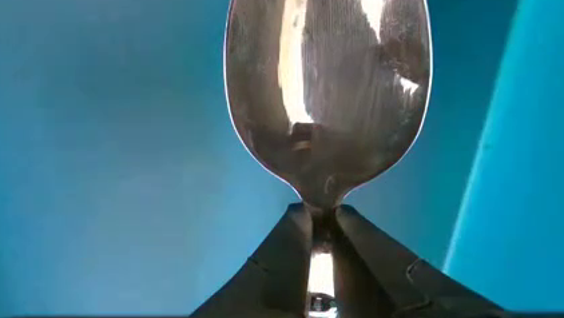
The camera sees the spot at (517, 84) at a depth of thirteen centimetres.
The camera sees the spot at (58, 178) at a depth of thirteen centimetres.
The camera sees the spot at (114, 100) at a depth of twelve centimetres.
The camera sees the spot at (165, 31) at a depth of twelve centimetres.
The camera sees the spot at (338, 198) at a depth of ten centimetres.
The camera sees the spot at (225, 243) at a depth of fifteen centimetres.
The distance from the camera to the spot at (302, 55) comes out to ten centimetres.
